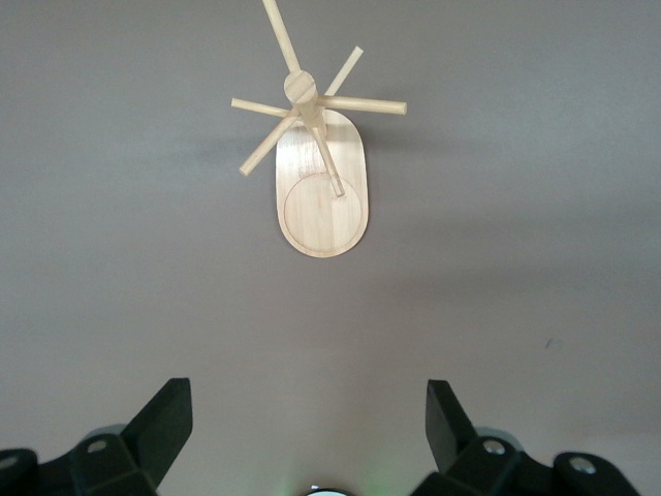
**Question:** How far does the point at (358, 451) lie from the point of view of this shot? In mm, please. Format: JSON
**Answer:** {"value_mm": 688}

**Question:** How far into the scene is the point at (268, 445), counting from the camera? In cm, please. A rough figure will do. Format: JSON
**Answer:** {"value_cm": 69}

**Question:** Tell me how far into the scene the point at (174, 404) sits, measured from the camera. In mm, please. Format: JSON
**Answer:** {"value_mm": 135}

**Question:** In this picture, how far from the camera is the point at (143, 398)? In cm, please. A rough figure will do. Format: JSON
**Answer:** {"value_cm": 68}

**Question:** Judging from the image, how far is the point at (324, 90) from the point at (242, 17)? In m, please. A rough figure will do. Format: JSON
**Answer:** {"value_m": 0.16}

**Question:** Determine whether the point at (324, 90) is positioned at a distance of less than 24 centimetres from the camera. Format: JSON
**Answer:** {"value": false}

